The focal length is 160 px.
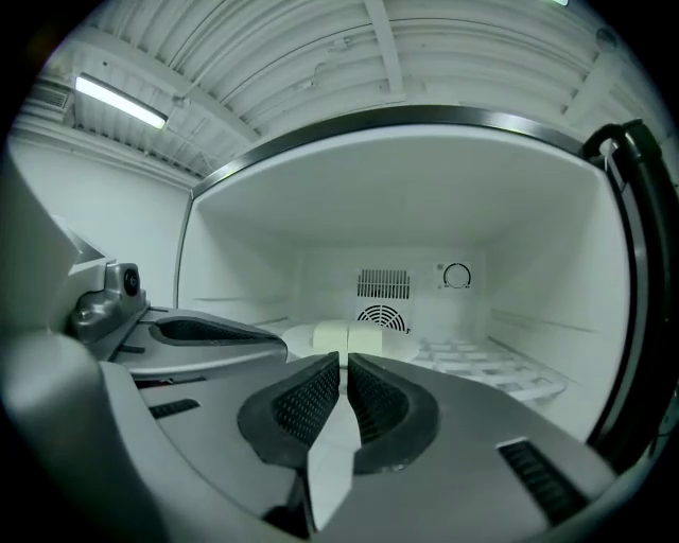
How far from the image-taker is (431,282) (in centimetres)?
25.8

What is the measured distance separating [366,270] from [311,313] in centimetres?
14.4

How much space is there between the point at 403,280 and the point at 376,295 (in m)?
0.057

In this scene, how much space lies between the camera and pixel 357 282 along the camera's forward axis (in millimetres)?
302

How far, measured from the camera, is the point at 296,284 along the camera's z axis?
34.3 cm

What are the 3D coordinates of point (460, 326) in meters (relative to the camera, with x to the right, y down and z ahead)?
(0.214, 0.088, 0.232)

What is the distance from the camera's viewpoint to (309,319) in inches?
12.88

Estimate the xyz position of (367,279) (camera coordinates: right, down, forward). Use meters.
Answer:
(0.055, 0.007, 0.296)

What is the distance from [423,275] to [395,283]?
5.4cm

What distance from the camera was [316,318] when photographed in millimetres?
322

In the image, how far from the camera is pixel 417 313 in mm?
261

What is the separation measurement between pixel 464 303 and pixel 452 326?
0.044m

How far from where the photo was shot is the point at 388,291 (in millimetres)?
281

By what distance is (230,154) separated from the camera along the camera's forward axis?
2275 mm

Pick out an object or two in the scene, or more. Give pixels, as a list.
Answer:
- plate [299,340]
- thermostat dial [456,277]
